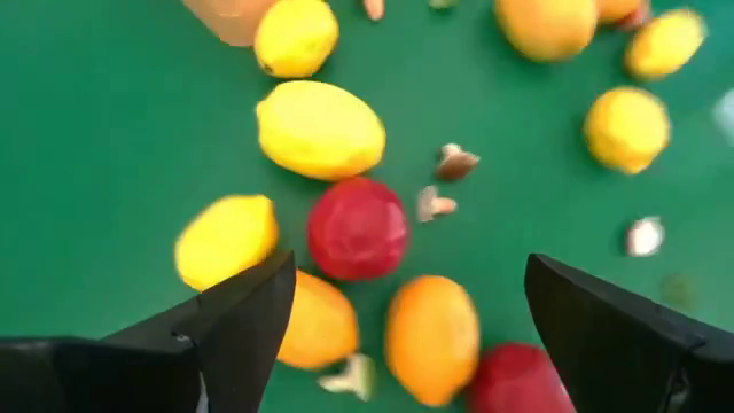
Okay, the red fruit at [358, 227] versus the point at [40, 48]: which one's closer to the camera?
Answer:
red fruit at [358, 227]
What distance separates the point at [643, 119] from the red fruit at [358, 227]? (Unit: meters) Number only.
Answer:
0.246
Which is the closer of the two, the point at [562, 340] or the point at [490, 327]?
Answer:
point at [562, 340]
